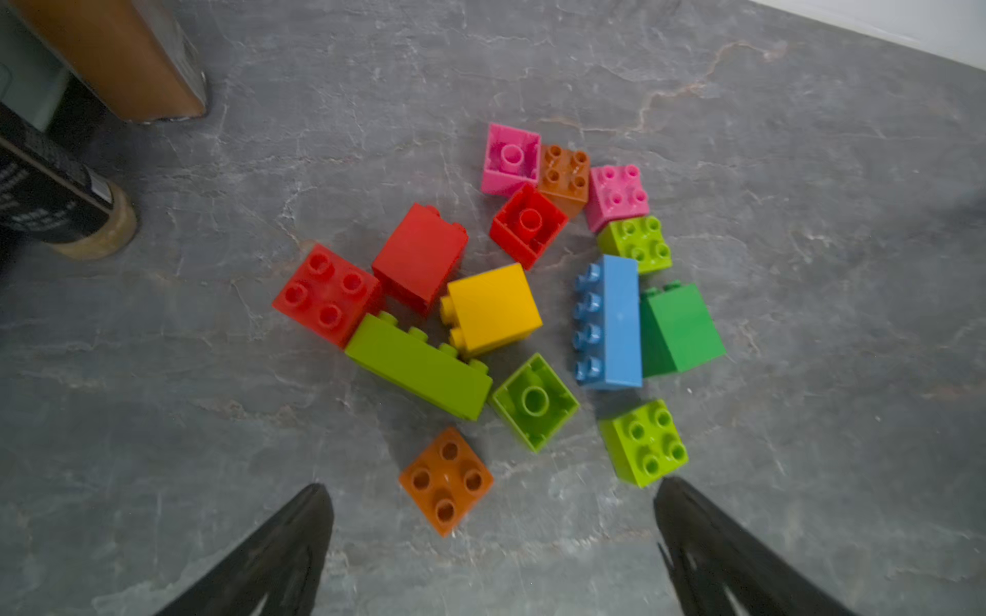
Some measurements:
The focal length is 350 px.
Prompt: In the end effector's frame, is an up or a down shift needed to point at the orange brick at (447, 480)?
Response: Down

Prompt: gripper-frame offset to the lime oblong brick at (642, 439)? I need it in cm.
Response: 7.5 centimetres to the right, 4.2 centimetres down, 6.2 centimetres forward

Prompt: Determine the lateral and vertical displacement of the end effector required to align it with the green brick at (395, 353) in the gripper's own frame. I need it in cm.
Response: 4.1 centimetres to the left, 0.3 centimetres up

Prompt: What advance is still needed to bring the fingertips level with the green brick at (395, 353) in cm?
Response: 6.5 centimetres

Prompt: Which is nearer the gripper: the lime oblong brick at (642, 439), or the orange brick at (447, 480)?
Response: The orange brick

